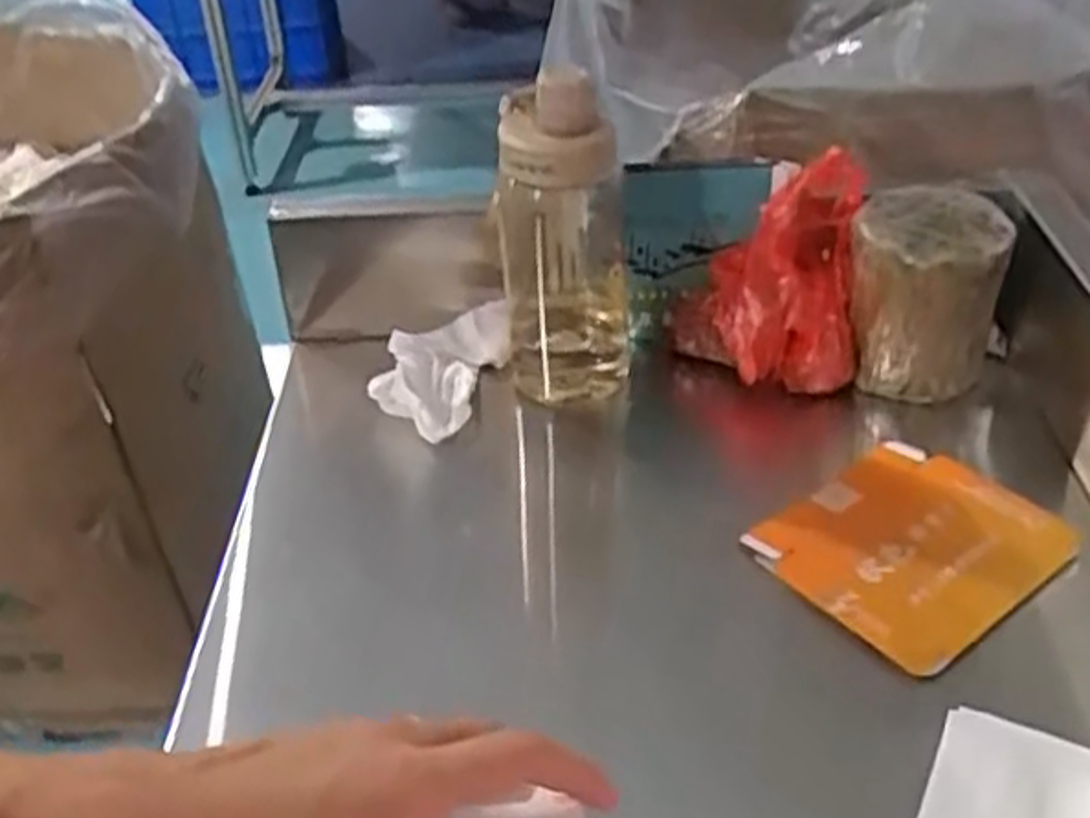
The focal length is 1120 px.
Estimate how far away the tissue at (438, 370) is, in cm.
74.4
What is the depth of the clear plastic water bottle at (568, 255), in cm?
71.4
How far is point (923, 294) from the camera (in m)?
0.675
